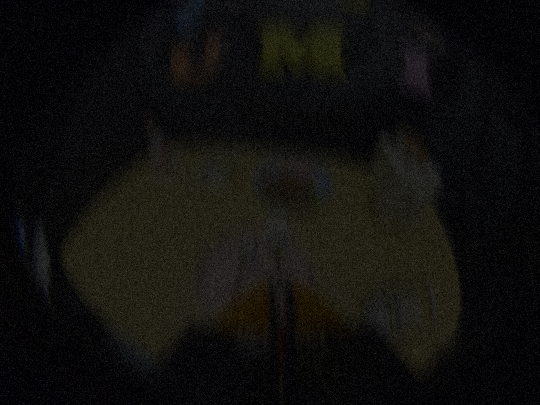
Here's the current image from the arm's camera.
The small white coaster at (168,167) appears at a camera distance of 0.518 meters.
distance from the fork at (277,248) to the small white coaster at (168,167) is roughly 0.528 meters
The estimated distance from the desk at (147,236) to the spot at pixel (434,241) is 0.707 meters.
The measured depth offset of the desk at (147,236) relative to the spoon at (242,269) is 0.060 meters.
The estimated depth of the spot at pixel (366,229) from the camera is 0.361 meters.
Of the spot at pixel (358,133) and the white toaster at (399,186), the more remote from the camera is the spot at pixel (358,133).
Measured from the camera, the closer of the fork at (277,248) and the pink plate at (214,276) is the fork.
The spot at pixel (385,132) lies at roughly 0.555 meters from the camera.
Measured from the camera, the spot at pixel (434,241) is 0.305 meters away.
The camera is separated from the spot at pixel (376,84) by 0.428 meters.
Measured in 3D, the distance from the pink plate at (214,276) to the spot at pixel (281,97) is 0.674 meters.
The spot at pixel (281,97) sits 0.571 meters from the camera.
